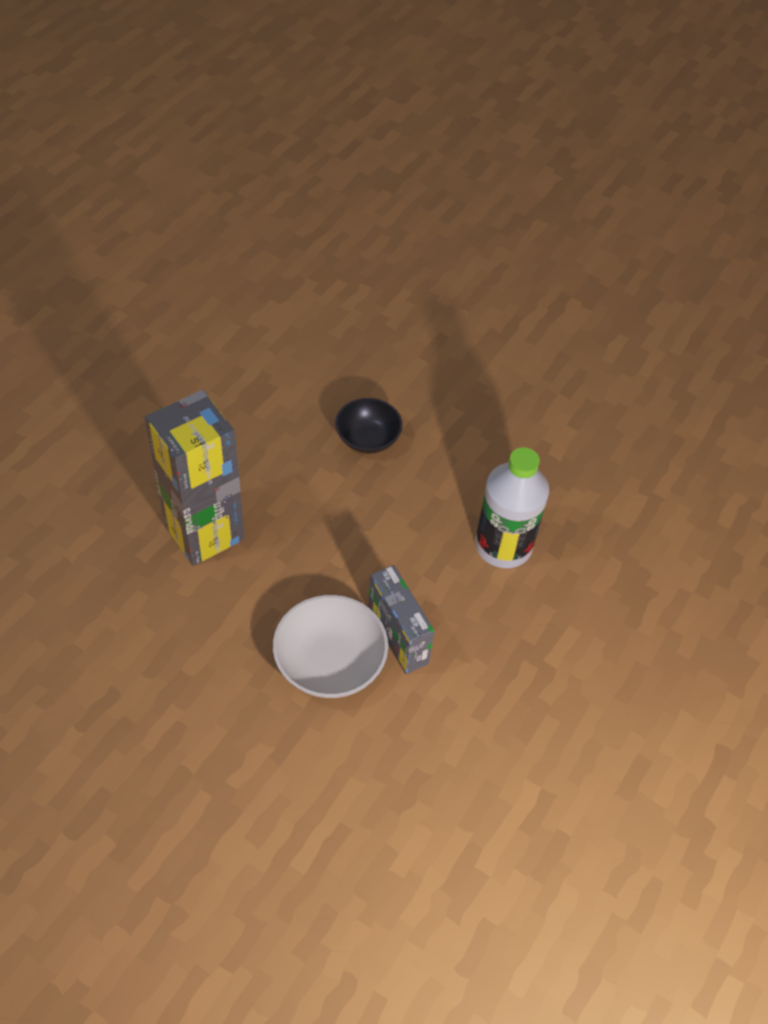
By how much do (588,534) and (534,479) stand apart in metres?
0.161

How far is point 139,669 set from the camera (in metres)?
1.177

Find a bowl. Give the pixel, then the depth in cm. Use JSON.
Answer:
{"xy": [368, 425], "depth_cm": 137.3}

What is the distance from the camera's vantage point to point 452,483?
133.4cm

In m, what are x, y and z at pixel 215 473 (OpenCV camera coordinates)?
(-0.169, -0.039, 1.150)

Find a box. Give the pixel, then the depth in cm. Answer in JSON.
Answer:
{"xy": [401, 619], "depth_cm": 114.2}

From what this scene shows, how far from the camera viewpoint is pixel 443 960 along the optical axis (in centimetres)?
102.8

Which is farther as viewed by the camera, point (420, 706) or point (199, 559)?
point (199, 559)

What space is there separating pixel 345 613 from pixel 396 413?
273 mm

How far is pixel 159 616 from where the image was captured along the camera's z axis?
1214 mm

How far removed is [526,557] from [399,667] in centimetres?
19.6

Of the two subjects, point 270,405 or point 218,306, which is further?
point 218,306

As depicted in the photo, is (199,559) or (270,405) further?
(270,405)

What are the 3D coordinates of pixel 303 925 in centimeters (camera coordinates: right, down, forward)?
(-7.3, 37.6, 103.9)

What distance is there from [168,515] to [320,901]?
1.432 ft

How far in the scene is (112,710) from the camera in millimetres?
1150

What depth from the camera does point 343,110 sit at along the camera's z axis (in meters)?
1.727

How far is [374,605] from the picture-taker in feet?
3.937

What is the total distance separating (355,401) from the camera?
1.362 m
